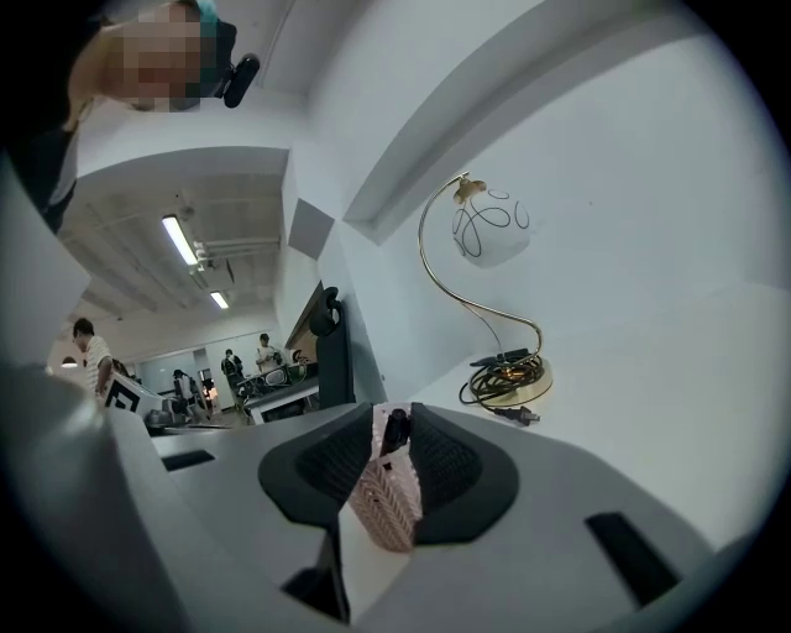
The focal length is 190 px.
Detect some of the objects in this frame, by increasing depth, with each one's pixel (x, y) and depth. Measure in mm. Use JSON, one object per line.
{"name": "gold table lamp", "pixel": [508, 380], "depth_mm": 267}
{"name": "black cable", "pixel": [501, 376], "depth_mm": 287}
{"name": "black headphones", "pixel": [323, 322], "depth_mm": 771}

